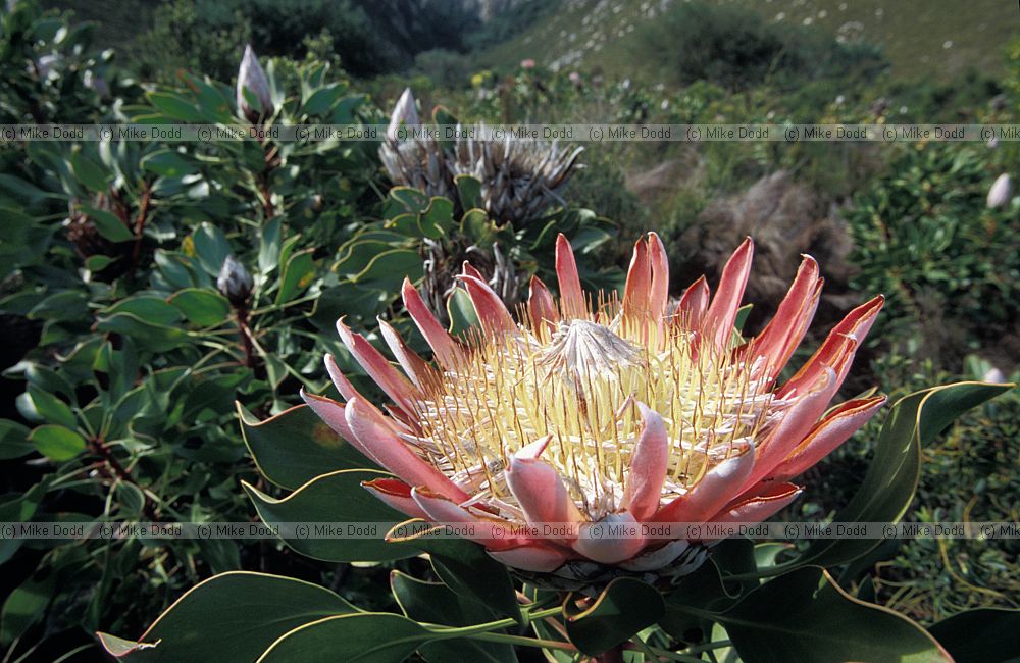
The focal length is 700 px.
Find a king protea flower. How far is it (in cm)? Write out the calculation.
Location: (602, 413)
Endpoints: (345, 438), (883, 397)
Size in pixels = sqrt((883 - 345)**2 + (438 - 397)**2) = 540 px
Physical size ~ 19.0 cm
Depth = focal length * physical size / size in pixels = 700 * 19.0 / 540 = 24.6 cm
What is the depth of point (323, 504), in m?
0.228
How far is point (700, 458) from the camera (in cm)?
23.8
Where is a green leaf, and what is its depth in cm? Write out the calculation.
Location: (230, 618)
Endpoints: (107, 651), (338, 596)
Size in pixels = sqrt((338 - 107)**2 + (651 - 596)**2) = 237 px
Physical size ~ 7.4 cm
Depth = focal length * physical size / size in pixels = 700 * 7.4 / 237 = 21.9 cm
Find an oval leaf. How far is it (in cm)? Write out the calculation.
Location: (336, 510)
Endpoints: (242, 483), (417, 551)
Size in pixels = sqrt((417 - 242)**2 + (551 - 483)**2) = 188 px
Physical size ~ 6.2 cm
Depth = focal length * physical size / size in pixels = 700 * 6.2 / 188 = 23.1 cm
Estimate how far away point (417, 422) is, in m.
0.260
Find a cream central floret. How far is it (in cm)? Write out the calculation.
Location: (590, 408)
Endpoints: (406, 436), (782, 402)
Size in pixels = sqrt((782 - 406)**2 + (436 - 402)**2) = 378 px
Physical size ~ 13.6 cm
Depth = focal length * physical size / size in pixels = 700 * 13.6 / 378 = 25.2 cm
